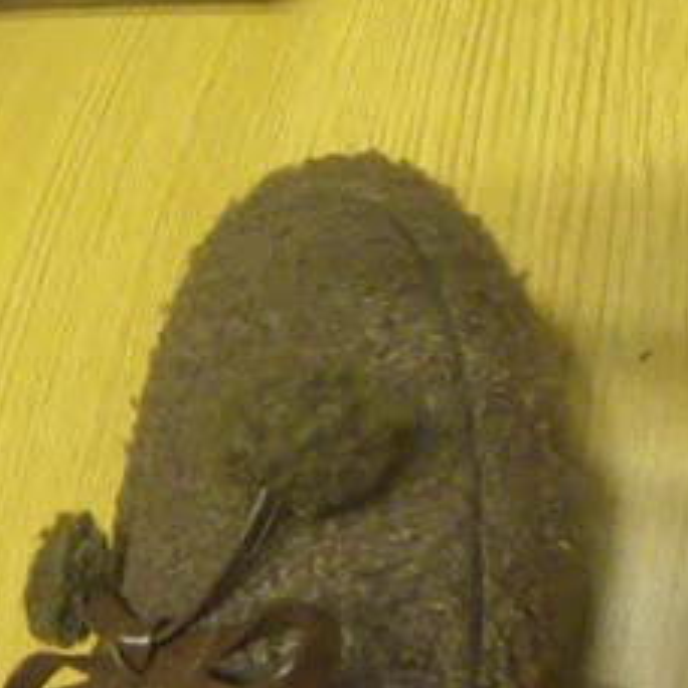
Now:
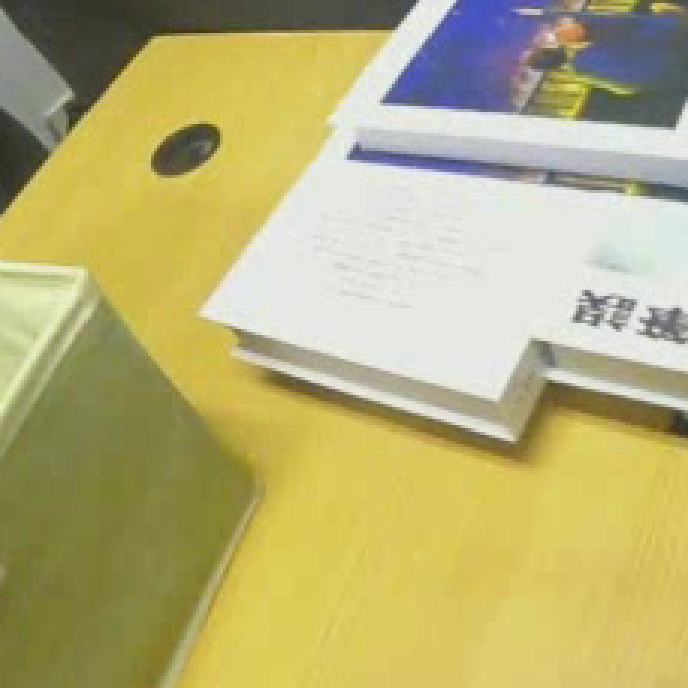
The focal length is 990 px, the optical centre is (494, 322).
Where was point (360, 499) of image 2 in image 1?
[46, 117]
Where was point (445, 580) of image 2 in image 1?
[167, 199]
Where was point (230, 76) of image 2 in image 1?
out of view
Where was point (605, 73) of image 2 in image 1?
out of view
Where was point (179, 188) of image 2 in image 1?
out of view
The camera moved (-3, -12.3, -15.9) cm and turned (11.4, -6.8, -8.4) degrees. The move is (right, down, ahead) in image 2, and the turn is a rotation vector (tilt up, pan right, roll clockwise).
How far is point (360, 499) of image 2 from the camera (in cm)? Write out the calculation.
In image 1: (46, 117)
Lens distortion: too large to triangulate
Depth by eye ≈ 44.8 cm
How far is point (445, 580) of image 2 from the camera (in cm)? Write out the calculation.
In image 1: (167, 199)
Lens distortion: too large to triangulate
Depth by eye ≈ 41.1 cm
